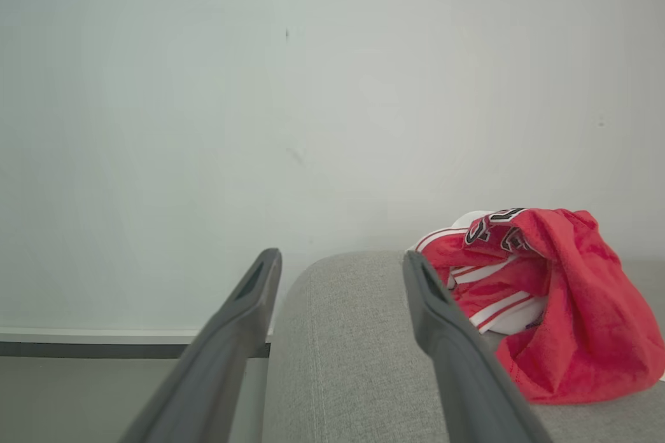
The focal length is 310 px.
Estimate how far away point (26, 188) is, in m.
0.441
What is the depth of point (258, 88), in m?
0.431
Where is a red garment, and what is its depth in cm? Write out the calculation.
Position in the image: (585, 356)
Edge pixels: (490, 214), (624, 395)
Size in the image = √((624 − 490)² + (395 − 214)²) = 225 px
Real size ≈ 15.3 cm
Distance = focal length × real size ÷ size in the image = 310 × 15.3 ÷ 225 = 21.1 cm
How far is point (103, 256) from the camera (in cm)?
50.7
